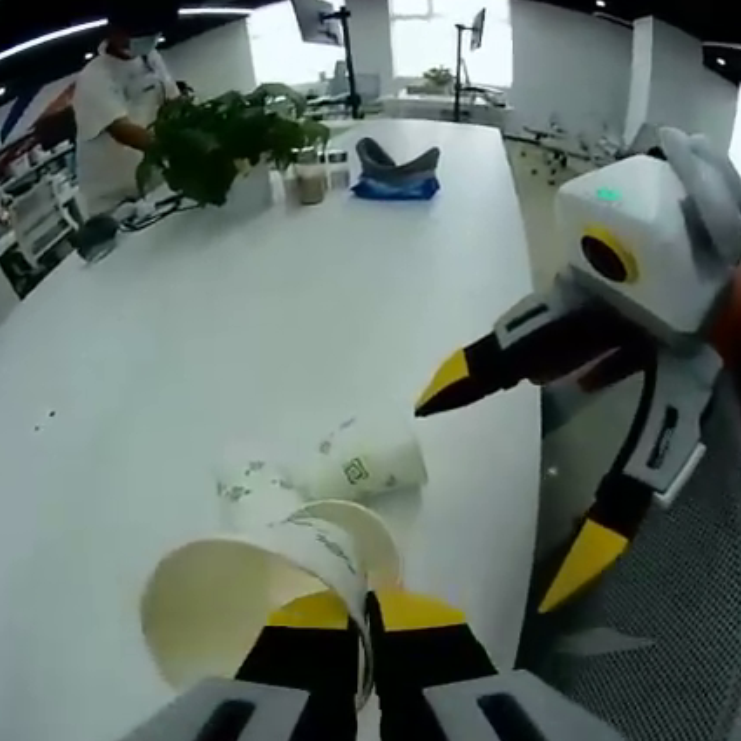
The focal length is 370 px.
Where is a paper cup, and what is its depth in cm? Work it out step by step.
Pixel: (372, 455)
Endpoints: (295, 474), (417, 443)
Size in pixels = sqrt((417 - 295)^2 + (474 - 443)^2) = 126 px
True size: about 9.1 cm
Depth = focal length * true size / size in pixels = 370 * 9.1 / 126 = 26.7 cm
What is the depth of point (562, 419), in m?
0.335
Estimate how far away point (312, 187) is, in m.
0.653
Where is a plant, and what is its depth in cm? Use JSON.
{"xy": [213, 138], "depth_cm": 47.7}
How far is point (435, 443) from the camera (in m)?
0.327
